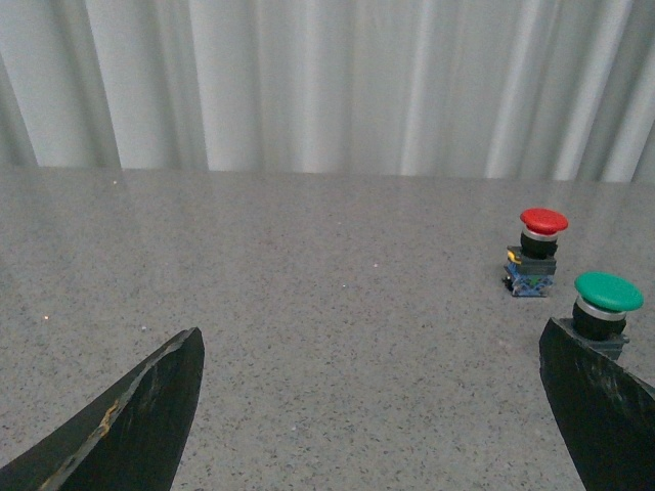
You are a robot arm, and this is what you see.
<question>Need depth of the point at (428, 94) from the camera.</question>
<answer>24.2 in</answer>
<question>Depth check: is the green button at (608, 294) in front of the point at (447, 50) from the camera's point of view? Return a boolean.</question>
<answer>true</answer>
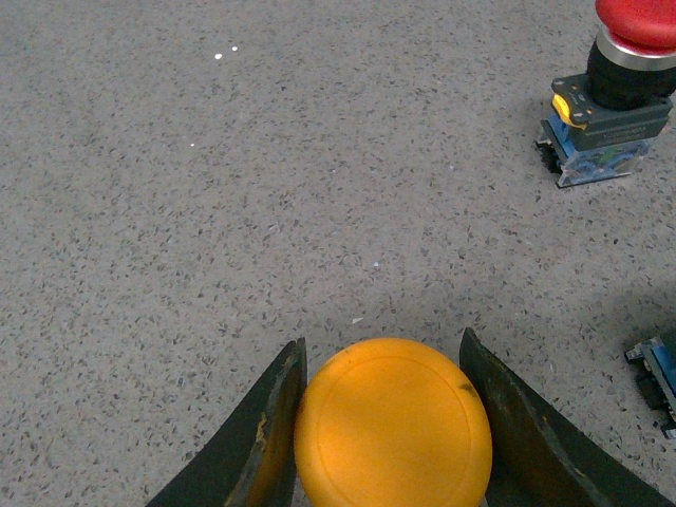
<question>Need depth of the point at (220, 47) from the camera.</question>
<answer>11.0 in</answer>
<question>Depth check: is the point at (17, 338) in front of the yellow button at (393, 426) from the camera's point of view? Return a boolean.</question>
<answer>false</answer>
